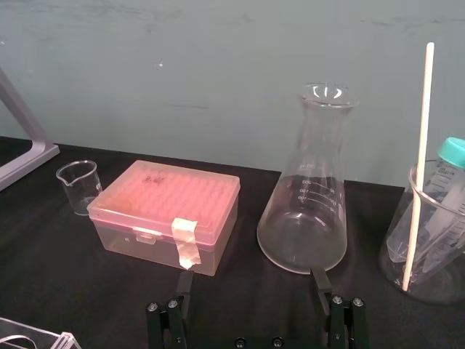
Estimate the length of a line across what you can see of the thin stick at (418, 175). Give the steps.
Real size ≈ 19.8 cm
Edge pixels: (407, 290), (431, 42)
Apparent size = √((431 − 407)² + (290 − 42)²) = 249 px
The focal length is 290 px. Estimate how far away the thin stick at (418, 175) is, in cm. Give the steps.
Distance from the camera = focal length × real size ÷ apparent size = 290 × 19.8 ÷ 249 = 23.1 cm
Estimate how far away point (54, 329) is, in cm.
21.2
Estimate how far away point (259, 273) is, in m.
0.255
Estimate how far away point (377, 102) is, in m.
0.548
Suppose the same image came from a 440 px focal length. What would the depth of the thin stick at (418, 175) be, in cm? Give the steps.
Distance from the camera = focal length × real size ÷ apparent size = 440 × 19.8 ÷ 249 = 35.0 cm
